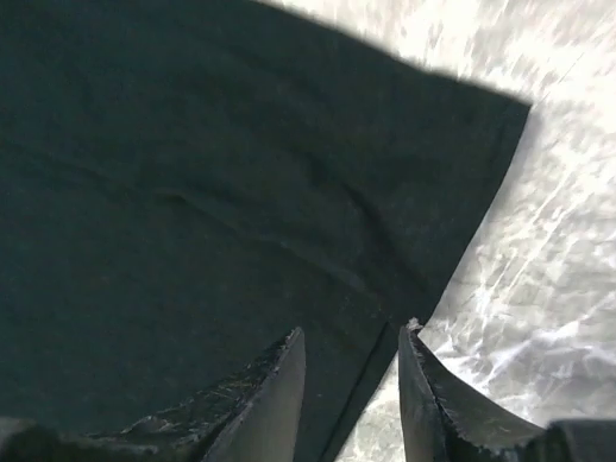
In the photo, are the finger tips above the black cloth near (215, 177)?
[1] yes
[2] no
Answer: 2
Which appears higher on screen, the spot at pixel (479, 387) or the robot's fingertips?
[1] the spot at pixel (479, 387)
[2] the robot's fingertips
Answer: 2
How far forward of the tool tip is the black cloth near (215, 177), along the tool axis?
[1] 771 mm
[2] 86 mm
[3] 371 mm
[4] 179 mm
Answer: 2
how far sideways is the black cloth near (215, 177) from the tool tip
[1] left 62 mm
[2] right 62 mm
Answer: 1
